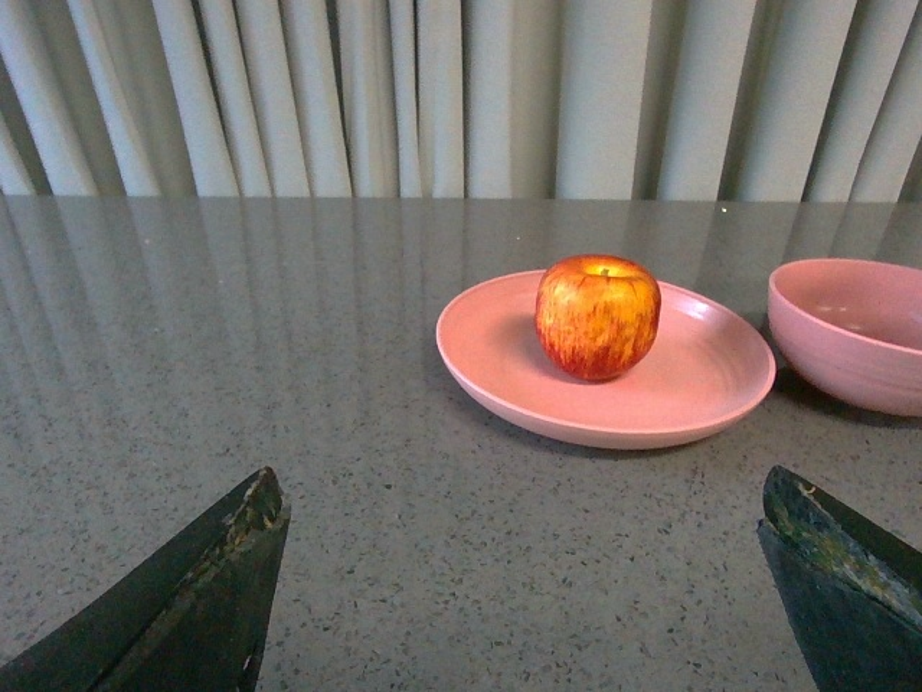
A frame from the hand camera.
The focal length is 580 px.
the apple at (597, 316) measured width:
2.6 inches
